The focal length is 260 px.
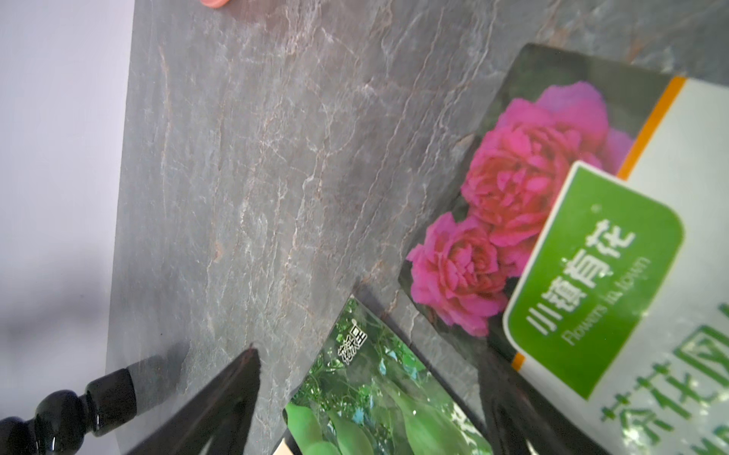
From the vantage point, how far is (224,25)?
194mm

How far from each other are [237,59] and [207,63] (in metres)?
0.05

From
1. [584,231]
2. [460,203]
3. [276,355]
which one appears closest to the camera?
[584,231]

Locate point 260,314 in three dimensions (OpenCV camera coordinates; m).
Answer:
(-0.081, 0.067, 0.196)

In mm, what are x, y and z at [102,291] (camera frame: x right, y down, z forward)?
(-545, 136, 527)

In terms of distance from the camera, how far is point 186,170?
255 mm

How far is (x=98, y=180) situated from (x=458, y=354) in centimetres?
55.5

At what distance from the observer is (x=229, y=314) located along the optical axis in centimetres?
22.5

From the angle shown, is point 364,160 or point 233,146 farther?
point 233,146

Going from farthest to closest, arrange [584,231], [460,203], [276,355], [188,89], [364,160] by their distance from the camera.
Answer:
[188,89] > [276,355] > [364,160] > [460,203] > [584,231]

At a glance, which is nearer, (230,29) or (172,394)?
(230,29)

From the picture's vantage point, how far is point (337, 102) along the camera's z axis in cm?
13.7

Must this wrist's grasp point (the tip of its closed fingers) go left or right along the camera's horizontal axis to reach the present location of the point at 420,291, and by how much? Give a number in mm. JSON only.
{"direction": "right", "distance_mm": 23}

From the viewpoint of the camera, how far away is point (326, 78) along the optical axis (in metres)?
0.14

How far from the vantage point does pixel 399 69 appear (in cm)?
11.5

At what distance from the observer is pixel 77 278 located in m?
0.48

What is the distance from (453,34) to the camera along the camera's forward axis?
0.10 meters

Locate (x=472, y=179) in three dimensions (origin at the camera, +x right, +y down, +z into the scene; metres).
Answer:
(0.040, -0.015, 0.096)

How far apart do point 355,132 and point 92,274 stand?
2.139 feet

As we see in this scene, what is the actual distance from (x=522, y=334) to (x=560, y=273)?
24 mm

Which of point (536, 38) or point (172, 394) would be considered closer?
point (536, 38)

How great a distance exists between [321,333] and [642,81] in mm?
170

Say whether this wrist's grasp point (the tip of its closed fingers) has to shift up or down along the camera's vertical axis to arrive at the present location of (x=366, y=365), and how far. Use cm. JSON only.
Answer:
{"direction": "down", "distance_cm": 2.2}

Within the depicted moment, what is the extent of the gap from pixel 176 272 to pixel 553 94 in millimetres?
365

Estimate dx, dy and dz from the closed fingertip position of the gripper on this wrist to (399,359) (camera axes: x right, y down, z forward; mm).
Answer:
(16, 12, 29)

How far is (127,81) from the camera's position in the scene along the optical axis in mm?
349

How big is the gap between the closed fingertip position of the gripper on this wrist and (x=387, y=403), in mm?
54
